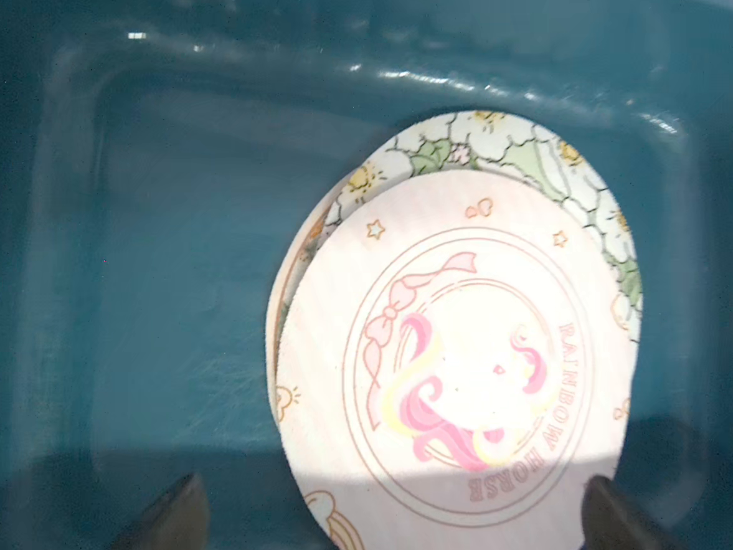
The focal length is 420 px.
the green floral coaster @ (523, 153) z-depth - 0.207m
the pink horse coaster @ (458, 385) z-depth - 0.193m
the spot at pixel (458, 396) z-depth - 0.193m
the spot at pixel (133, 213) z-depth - 0.180m
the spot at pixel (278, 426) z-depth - 0.188m
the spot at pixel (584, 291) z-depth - 0.204m
